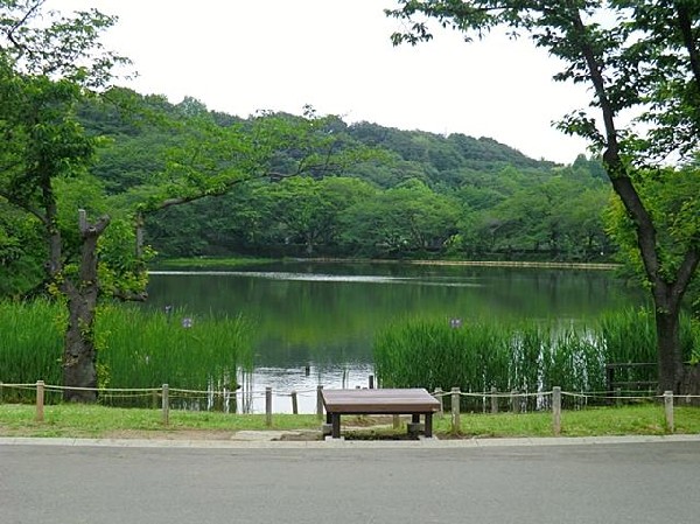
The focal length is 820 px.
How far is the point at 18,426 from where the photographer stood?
837 cm

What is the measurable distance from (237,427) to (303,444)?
1.40 m

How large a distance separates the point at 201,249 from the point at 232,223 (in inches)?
144

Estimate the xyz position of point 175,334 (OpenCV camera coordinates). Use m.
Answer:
(-3.18, 1.32, 14.90)

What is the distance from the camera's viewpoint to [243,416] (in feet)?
34.7

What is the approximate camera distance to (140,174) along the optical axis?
171 ft

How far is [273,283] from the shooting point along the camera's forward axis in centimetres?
4569

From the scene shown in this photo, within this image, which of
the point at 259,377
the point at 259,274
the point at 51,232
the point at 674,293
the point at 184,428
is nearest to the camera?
the point at 184,428

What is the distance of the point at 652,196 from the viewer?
12.6 m

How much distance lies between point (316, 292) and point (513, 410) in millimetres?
26351

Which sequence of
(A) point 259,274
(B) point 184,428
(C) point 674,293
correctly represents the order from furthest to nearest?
(A) point 259,274, (C) point 674,293, (B) point 184,428

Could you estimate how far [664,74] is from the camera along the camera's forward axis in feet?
34.3

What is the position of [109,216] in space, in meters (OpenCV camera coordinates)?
(-3.65, -0.69, 12.41)

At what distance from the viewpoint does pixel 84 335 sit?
38.8ft

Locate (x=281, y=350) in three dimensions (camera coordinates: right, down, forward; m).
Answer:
(-1.78, 2.31, 21.30)

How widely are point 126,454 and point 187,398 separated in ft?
23.2

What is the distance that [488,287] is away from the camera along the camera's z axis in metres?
43.4

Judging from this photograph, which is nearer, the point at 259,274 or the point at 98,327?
the point at 98,327

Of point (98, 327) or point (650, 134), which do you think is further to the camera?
point (98, 327)

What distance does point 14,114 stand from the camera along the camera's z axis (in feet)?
39.7

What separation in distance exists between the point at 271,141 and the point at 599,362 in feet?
22.1

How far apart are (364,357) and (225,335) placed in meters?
5.56

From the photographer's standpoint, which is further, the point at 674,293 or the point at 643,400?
the point at 643,400
